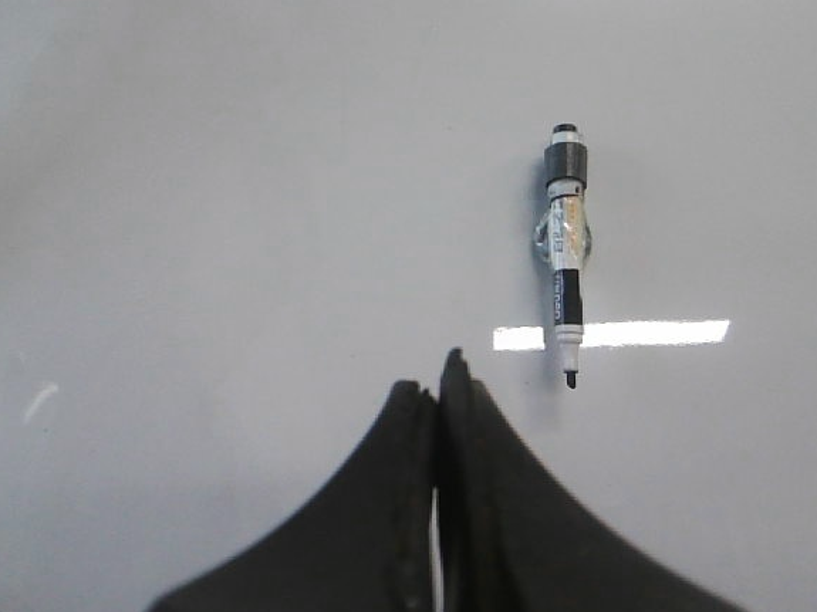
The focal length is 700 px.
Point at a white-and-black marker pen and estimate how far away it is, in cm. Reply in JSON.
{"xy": [569, 244], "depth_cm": 35.5}
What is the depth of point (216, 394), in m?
0.37
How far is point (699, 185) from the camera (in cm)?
38.9
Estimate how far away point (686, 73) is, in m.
0.40
